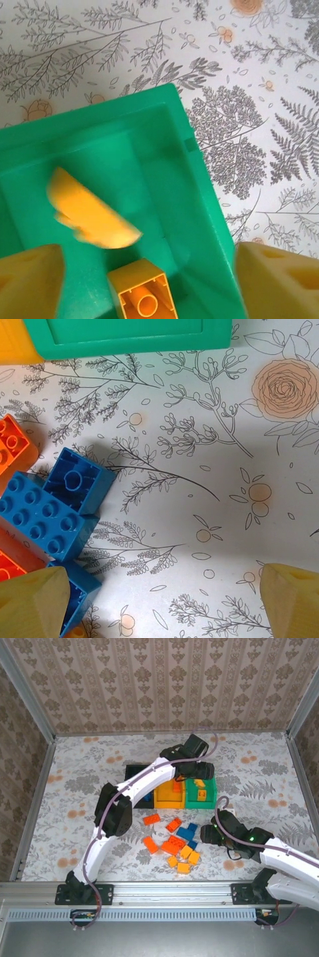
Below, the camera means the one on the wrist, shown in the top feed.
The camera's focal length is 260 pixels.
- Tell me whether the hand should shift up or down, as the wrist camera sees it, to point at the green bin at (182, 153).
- Up.
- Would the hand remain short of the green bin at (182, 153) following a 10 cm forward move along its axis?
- No.
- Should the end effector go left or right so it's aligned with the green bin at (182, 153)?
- Right.
